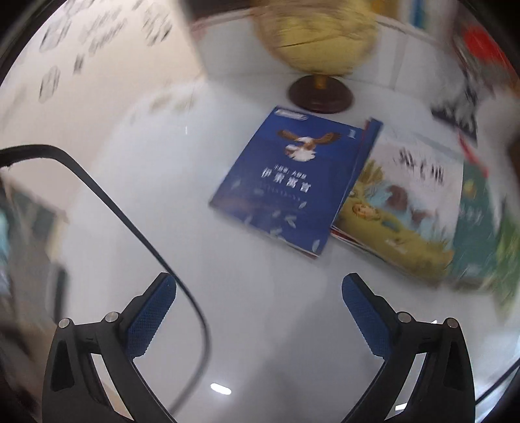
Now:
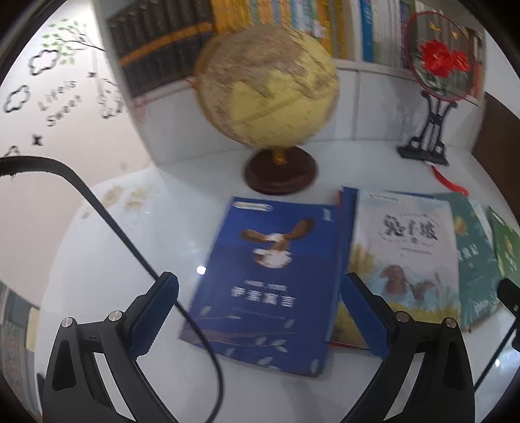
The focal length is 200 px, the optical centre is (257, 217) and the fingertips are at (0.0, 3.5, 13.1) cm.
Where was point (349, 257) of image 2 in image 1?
[363, 167]
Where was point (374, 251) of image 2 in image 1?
[385, 170]
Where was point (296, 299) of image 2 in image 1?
[312, 187]
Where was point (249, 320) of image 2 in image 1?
[270, 195]
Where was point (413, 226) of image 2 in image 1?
[424, 165]
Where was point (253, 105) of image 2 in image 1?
[301, 35]
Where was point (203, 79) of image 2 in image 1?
[262, 10]
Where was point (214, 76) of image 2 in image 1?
[272, 9]
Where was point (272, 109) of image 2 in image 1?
[316, 40]
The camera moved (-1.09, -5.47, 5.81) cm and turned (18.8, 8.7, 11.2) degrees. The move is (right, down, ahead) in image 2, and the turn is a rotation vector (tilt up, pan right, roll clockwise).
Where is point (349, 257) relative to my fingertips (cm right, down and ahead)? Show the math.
In image 1: (363, 167)
Lens distortion: too large to triangulate
Estimated depth ≈ 21.7 cm
Right of the camera ≈ 10.9 cm
Down from the camera ≈ 4.8 cm
Offset = (right, down, depth) - fingertips = (10.9, 4.8, 21.7) - (0.0, 3.5, 13.1) = (10.9, 1.3, 8.6) cm
If I closed now, would that point be between the fingertips? no
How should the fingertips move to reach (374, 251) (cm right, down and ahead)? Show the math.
In image 1: (385, 170)
Lens distortion: too large to triangulate
Estimated depth ≈ 21.1 cm
Right of the camera ≈ 14.2 cm
Down from the camera ≈ 4.2 cm
Offset = (right, down, depth) - fingertips = (14.2, 4.2, 21.1) - (0.0, 3.5, 13.1) = (14.2, 0.7, 8.0) cm
If I closed now, would that point be between the fingertips? no
